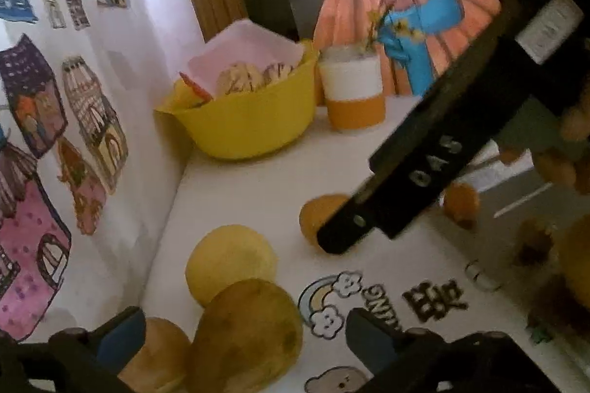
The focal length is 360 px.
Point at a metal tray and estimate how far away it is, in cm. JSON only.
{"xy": [504, 222], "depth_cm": 22.2}
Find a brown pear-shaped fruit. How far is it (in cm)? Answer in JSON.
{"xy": [246, 341], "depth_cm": 15.2}
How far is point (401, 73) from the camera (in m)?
0.717
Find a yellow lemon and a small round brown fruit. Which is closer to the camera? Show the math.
Yellow lemon: at (231, 264), depth ≈ 20.4 cm
Small round brown fruit: at (155, 365), depth ≈ 16.2 cm
Compare the depths: 16.2 < 20.4
Closer: small round brown fruit
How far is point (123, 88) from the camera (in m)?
0.325
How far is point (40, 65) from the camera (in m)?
0.170
